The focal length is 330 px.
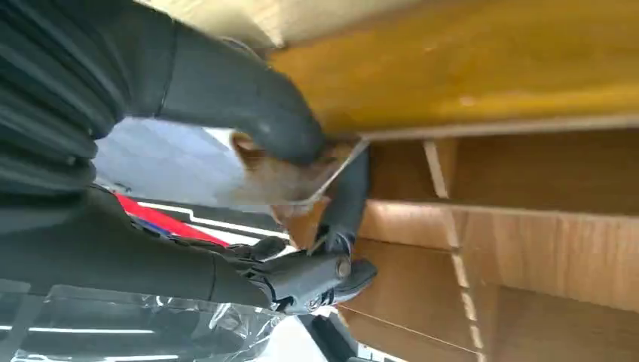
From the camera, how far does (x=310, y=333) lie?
120.0 centimetres

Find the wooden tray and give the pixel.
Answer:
[282,181]
